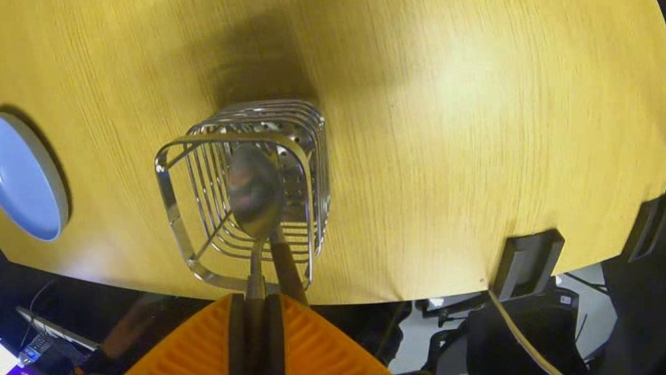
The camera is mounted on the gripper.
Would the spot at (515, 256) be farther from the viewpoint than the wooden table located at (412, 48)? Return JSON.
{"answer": true}
